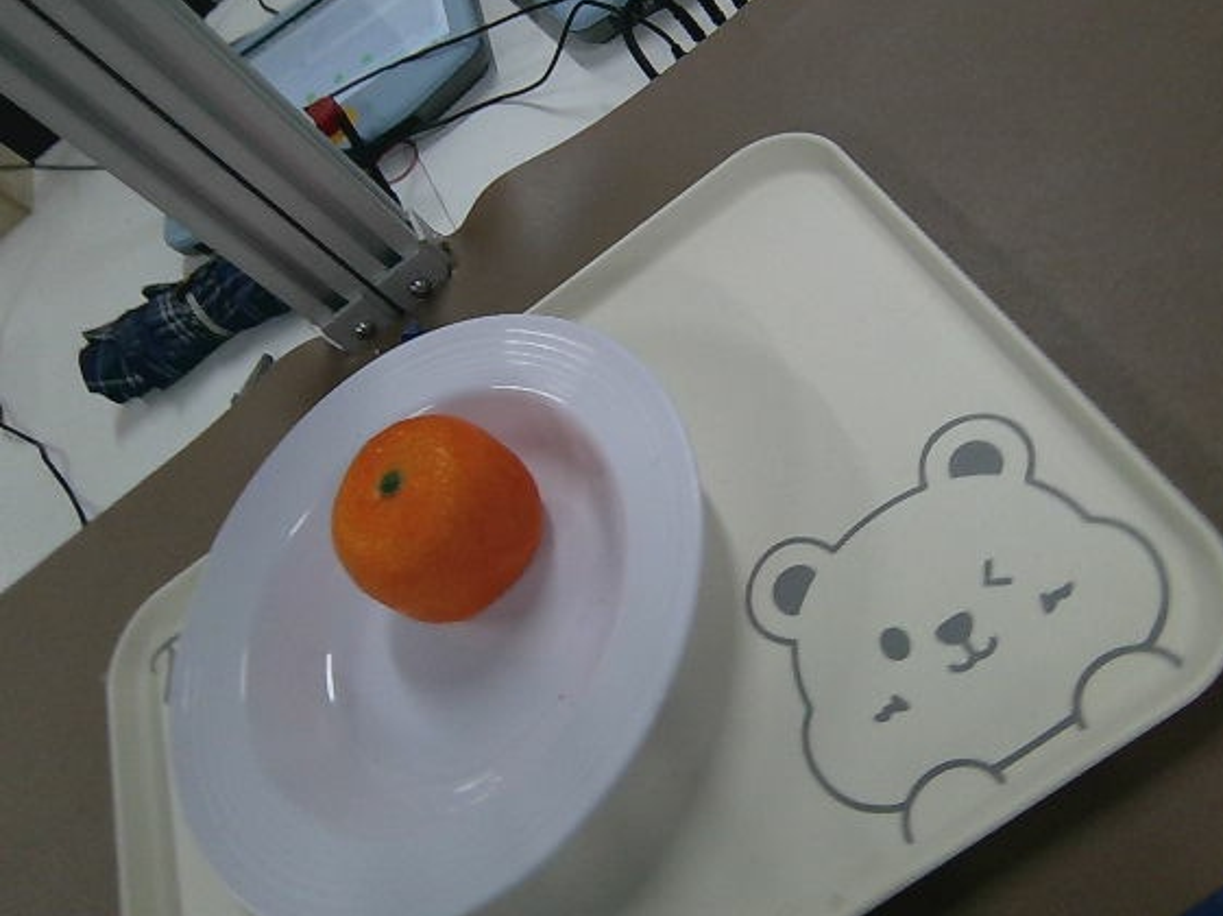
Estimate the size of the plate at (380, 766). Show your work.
Physical size ~ 21.7 cm
Edges: (236, 893), (635, 361)
Apparent size = sqrt((635 - 236)**2 + (893 - 361)**2) = 665 px
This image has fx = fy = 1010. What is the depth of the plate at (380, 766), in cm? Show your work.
Distance = focal length * physical size / apparent size = 1010 * 21.7 / 665 = 33.0 cm
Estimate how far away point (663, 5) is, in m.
0.651
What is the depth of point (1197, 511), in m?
0.285
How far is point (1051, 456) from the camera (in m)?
0.309
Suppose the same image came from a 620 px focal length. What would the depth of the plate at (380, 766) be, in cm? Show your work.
Distance = focal length * physical size / apparent size = 620 * 21.7 / 665 = 20.2 cm
